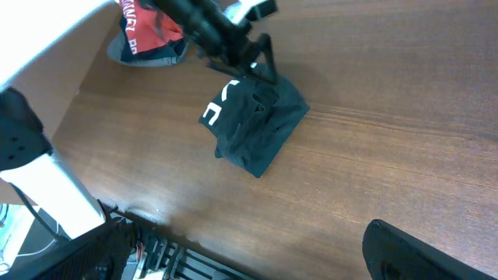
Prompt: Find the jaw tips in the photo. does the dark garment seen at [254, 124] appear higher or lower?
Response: In the photo, the dark garment seen at [254, 124] appears higher than the jaw tips.

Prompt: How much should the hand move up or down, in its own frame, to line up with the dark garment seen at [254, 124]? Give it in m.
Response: It's 0.114 m down.

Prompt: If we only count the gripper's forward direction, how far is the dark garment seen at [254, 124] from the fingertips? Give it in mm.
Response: About 404 mm along the axis.

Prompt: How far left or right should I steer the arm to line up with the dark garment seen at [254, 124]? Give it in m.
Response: 0.013 m to the right, approximately.

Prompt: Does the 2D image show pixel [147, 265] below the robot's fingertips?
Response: Yes.

